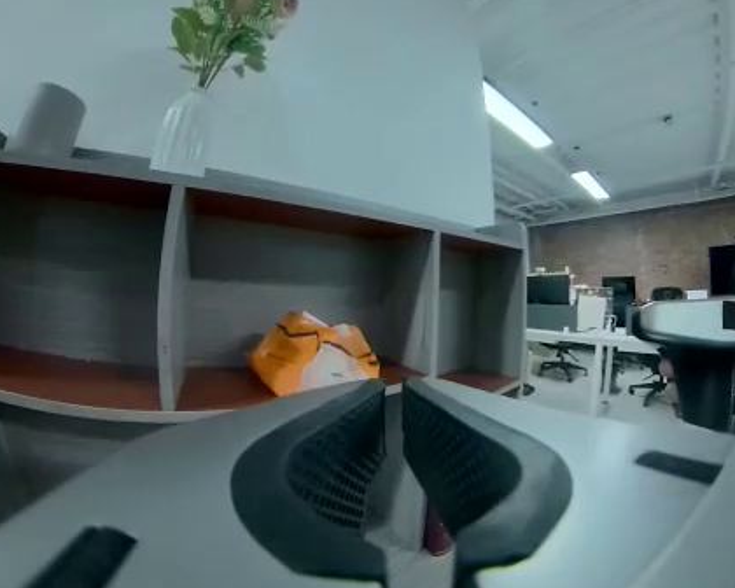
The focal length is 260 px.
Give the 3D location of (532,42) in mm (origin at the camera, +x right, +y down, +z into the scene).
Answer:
(1178, -1803, 1147)

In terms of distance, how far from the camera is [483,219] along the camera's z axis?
62.1 cm

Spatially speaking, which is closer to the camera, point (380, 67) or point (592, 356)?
point (380, 67)

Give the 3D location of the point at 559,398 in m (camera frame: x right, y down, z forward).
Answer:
(2.241, 1.359, 2.678)

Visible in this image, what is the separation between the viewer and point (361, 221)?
1.058ft

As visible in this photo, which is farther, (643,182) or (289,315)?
(643,182)

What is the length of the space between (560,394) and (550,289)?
1477 millimetres

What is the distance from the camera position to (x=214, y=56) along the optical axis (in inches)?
8.61

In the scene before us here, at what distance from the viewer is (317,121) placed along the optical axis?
0.393 metres

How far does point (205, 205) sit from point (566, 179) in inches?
187.48

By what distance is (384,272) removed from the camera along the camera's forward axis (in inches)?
17.92

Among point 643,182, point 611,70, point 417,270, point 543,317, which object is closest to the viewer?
point 417,270

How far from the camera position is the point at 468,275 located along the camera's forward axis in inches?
22.70

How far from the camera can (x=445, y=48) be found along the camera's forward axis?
53.6 cm

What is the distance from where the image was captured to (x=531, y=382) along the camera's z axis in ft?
10.563

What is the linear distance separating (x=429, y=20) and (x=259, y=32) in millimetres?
644

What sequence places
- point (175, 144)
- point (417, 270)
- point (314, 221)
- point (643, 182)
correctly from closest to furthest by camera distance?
point (175, 144) < point (314, 221) < point (417, 270) < point (643, 182)

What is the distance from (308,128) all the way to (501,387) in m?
0.588

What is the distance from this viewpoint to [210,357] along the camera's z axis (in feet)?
1.127

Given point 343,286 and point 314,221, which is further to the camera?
point 343,286

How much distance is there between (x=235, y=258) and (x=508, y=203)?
4.864 meters

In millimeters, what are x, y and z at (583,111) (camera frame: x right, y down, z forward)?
(2186, -1795, 1727)

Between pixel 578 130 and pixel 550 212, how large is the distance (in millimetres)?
2624
